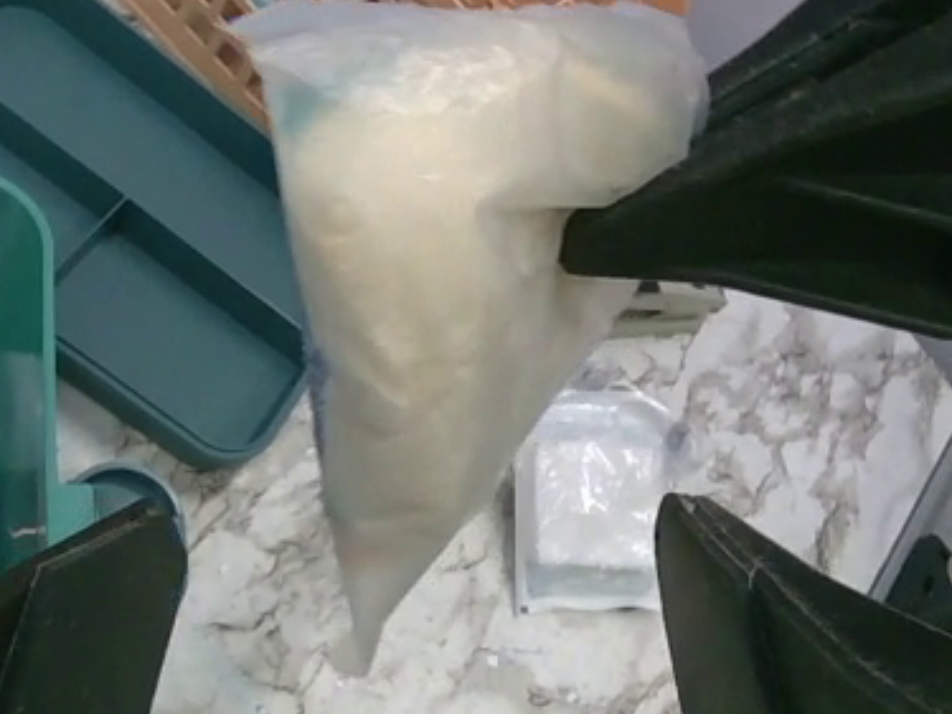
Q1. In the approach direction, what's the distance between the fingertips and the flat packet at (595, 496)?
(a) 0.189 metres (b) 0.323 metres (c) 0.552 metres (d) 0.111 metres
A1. a

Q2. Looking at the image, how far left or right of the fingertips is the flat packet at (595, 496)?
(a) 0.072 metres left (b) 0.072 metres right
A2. b

